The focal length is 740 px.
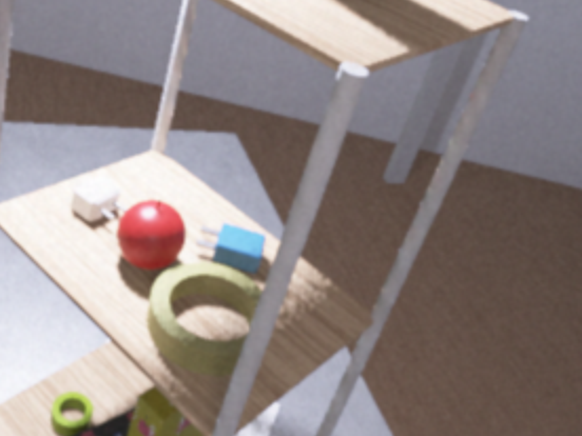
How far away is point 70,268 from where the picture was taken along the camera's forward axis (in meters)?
0.65

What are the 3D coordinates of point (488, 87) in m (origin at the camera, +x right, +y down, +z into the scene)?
(0.150, -0.101, 0.574)

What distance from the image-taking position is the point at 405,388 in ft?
7.89

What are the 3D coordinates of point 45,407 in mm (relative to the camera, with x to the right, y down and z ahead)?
(-296, 226, 901)

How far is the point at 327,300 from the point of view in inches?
28.39

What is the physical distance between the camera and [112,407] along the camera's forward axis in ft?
3.06

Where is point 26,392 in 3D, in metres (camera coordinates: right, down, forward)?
(-0.323, 0.211, 0.909)

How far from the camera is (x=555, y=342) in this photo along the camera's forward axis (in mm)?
2806

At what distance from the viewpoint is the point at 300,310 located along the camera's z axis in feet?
2.29

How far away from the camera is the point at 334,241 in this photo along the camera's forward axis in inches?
114.25

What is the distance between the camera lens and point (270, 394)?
61.1cm

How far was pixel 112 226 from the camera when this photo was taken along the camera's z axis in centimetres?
71.2
